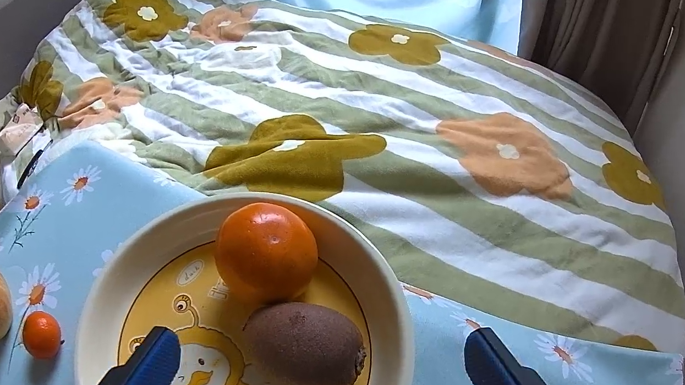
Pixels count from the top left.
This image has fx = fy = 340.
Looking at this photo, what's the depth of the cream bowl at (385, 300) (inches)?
7.3 inches
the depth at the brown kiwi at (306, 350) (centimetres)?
15.8 centimetres
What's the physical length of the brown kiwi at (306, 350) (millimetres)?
64 millimetres
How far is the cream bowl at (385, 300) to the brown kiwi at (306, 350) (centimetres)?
5.5 centimetres
